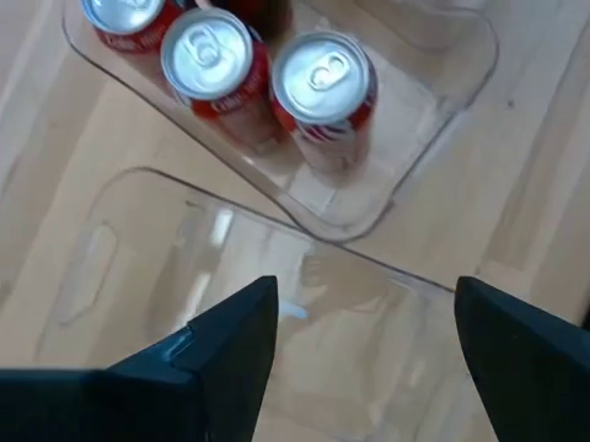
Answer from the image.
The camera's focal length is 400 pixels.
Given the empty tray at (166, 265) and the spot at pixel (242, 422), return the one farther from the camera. The empty tray at (166, 265) is deeper.
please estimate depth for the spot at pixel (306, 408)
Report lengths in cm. I'd say 33.5 centimetres.
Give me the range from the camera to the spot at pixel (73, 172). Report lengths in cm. The camera is 37.6 centimetres from the spot at pixel (73, 172).
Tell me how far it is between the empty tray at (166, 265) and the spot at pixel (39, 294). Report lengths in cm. They're about 12.4 centimetres apart.
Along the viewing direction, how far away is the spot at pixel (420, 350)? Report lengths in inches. Roughly 12.7 inches from the viewpoint.
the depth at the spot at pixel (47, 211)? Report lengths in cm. I'd estimate 37.8 centimetres.
